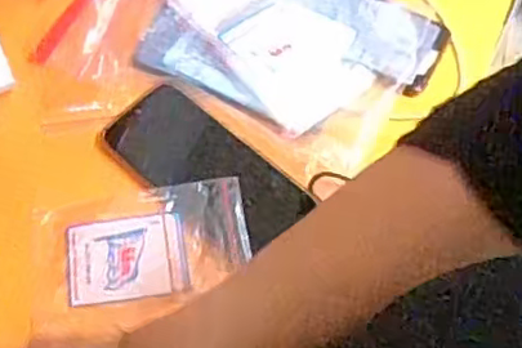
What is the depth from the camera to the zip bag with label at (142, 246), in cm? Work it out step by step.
Edge pixels: (34, 281), (249, 238)
Real size parallel to the image plane ≈ 15.6 cm
Size in the image = sqrt((249 - 34)^2 + (281 - 238)^2) = 219 px
Focal length ≈ 770 px
Depth = focal length * real size / size in the image = 770 * 15.6 / 219 = 54.8 cm
